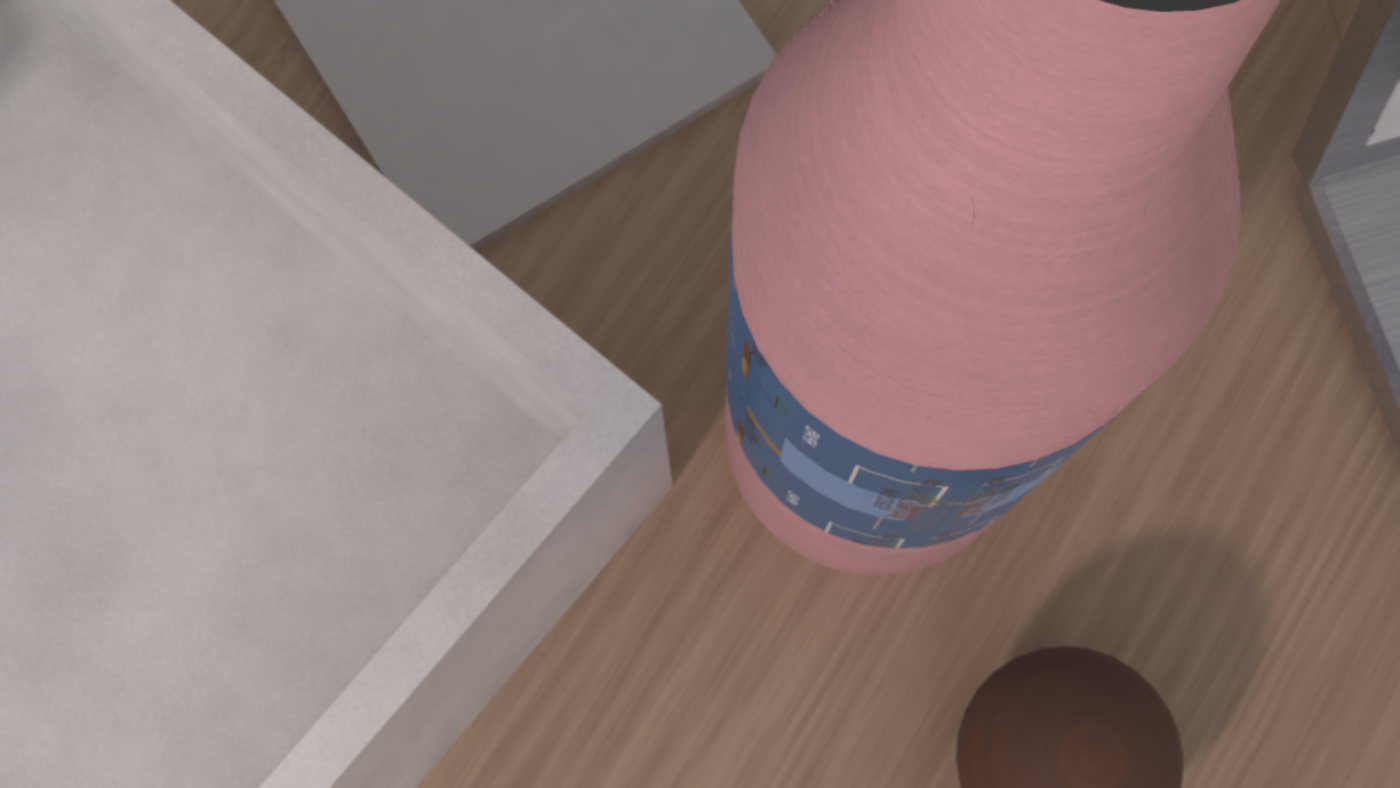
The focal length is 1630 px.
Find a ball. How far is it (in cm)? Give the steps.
Position in the image: (1068, 726)
Edge pixels: (963, 716), (1172, 716)
Apparent size = 1172 - 963 = 209 px
Actual size ≈ 3.6 cm
Depth = focal length × actual size / apparent size = 1630 × 3.6 / 209 = 28.1 cm
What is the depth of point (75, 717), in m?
0.313
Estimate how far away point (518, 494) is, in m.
0.250
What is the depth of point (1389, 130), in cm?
31.6
